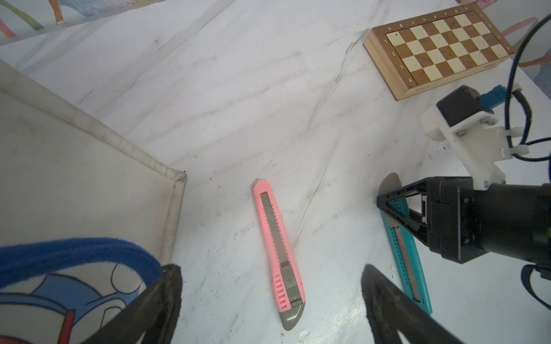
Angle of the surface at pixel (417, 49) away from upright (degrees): 89
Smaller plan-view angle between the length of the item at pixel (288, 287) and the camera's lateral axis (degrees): 76
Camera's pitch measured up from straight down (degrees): 17
